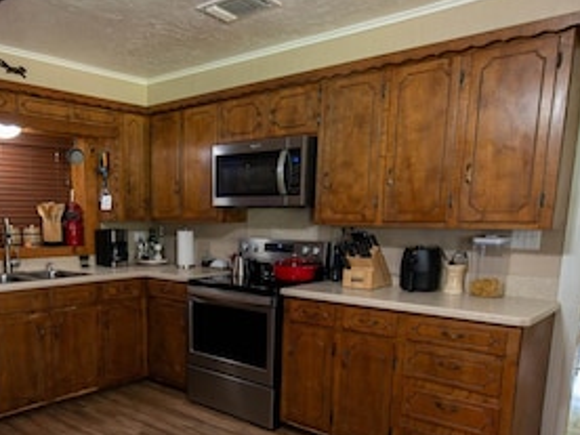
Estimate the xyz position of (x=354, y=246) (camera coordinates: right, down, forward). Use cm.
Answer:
(38, 23, 368)

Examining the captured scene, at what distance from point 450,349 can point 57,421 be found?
2.45m

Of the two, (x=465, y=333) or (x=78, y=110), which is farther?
(x=78, y=110)

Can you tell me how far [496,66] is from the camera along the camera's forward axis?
3.08m

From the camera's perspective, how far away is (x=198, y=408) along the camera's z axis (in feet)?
11.6

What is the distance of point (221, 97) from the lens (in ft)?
13.3

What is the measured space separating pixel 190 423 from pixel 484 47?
2.72 metres

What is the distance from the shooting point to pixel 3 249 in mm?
3712

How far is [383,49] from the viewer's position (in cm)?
348

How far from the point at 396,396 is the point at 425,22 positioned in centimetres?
209

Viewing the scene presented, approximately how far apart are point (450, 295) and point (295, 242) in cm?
118

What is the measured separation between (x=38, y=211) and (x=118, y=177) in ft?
2.37

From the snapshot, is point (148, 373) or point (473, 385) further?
point (148, 373)

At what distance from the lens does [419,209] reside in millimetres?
3243

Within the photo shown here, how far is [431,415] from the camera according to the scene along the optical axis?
2.80 meters

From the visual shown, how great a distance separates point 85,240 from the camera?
4208 mm

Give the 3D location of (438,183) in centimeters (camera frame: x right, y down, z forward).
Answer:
(77, -15, 320)

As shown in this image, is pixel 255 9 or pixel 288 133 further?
pixel 288 133

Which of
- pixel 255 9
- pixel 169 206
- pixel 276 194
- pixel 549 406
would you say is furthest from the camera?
pixel 169 206

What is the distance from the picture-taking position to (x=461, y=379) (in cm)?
273

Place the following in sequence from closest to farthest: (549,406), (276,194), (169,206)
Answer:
(549,406), (276,194), (169,206)

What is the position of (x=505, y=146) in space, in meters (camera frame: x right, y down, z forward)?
(1.04, -0.32, 3.05)

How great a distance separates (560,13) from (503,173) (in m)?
0.74
